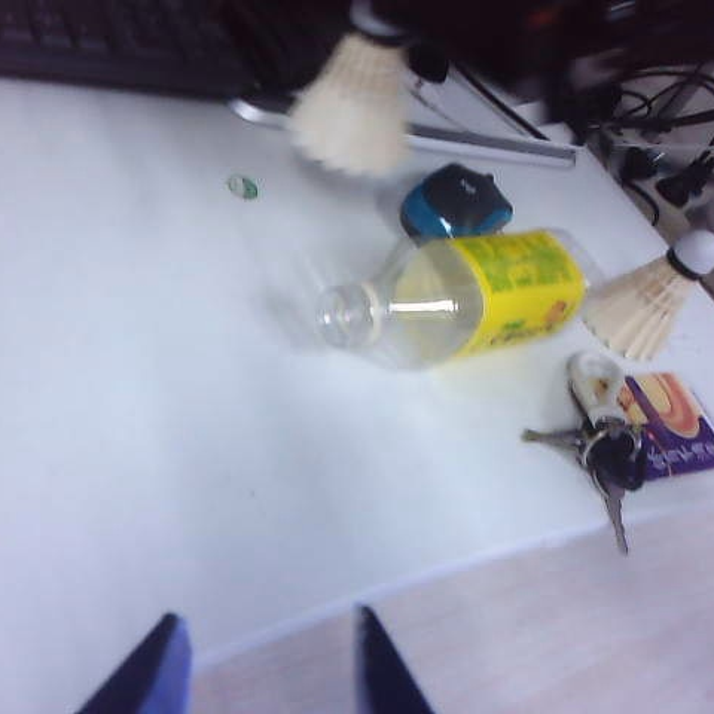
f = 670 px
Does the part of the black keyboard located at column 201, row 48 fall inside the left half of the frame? yes
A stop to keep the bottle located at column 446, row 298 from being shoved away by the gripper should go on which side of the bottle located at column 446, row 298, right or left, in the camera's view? right
